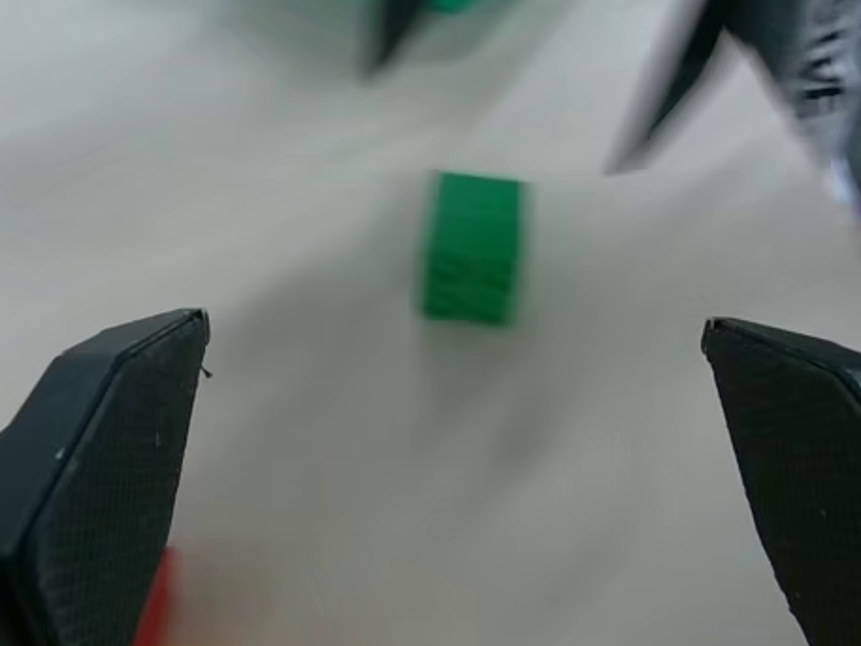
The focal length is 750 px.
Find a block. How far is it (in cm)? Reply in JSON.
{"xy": [473, 249], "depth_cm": 25.6}
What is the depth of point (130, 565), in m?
0.07
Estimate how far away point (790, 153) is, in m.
0.36
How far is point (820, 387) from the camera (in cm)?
7.6
